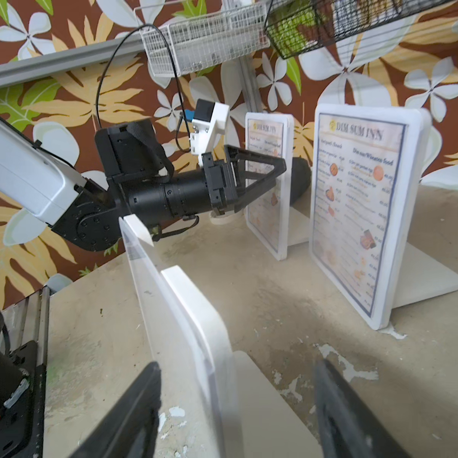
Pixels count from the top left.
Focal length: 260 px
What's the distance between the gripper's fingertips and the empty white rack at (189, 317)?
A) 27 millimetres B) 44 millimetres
A
